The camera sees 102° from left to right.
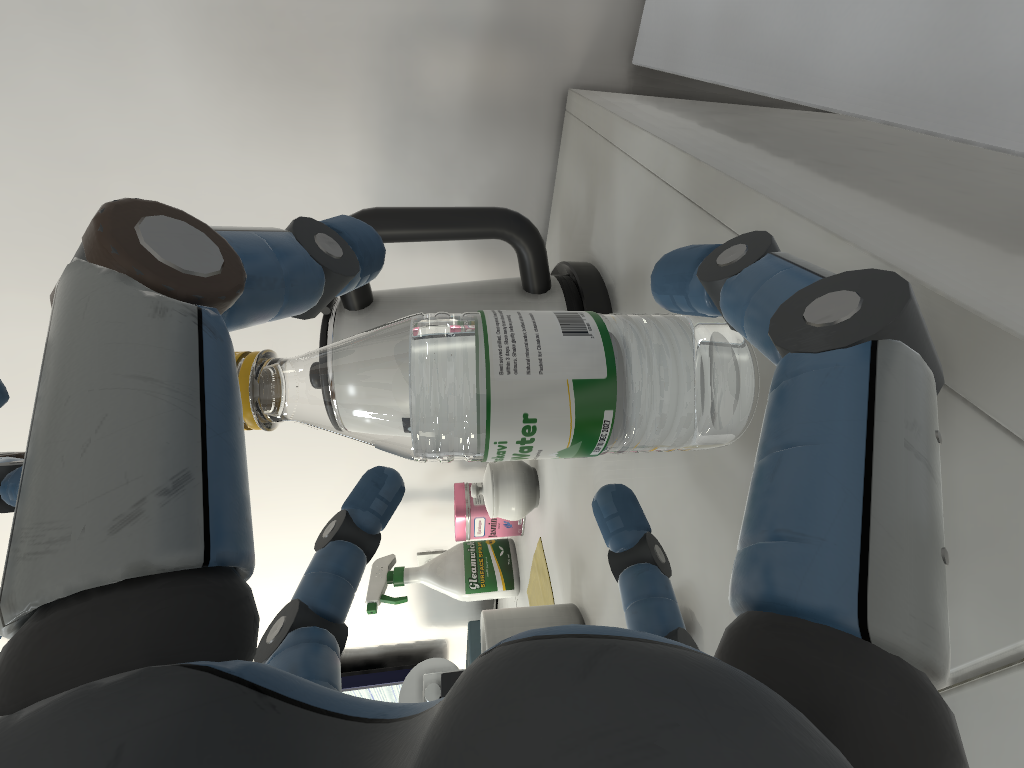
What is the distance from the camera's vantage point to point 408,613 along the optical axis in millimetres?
1201

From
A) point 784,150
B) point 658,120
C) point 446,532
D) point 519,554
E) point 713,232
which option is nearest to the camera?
point 713,232

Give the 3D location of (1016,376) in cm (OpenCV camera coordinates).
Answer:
(11.3, -0.2, 9.4)

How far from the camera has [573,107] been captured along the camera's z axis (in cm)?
40.2

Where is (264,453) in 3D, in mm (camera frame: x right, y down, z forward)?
(-417, 117, 703)

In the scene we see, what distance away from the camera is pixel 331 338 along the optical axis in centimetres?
30.7

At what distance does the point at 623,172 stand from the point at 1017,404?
255mm

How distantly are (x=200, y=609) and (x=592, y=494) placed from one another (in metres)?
0.348

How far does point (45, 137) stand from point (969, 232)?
0.675 metres

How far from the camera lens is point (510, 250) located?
0.525 meters

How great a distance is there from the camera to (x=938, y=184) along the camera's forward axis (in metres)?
0.213

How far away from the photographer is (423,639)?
1348 mm

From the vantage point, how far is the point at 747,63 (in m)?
0.242

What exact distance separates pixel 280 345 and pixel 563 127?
450 millimetres

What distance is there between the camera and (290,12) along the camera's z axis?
14.13 inches

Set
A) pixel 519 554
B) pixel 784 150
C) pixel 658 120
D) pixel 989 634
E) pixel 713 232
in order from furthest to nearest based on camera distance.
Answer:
1. pixel 519 554
2. pixel 658 120
3. pixel 784 150
4. pixel 713 232
5. pixel 989 634

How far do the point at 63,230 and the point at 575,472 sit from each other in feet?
1.965

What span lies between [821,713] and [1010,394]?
102 mm

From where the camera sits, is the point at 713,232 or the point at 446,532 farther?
the point at 446,532

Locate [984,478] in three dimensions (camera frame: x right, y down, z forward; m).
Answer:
(0.113, 0.023, 0.100)

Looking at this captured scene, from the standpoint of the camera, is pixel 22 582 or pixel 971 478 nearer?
pixel 22 582

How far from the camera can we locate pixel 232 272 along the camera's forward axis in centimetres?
7.8

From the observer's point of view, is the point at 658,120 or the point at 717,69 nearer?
the point at 717,69
